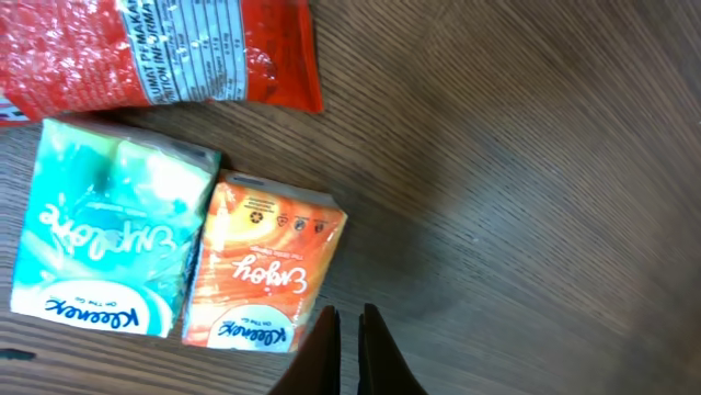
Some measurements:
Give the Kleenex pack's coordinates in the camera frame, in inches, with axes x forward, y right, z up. (4.6, -3.0, 0.2)
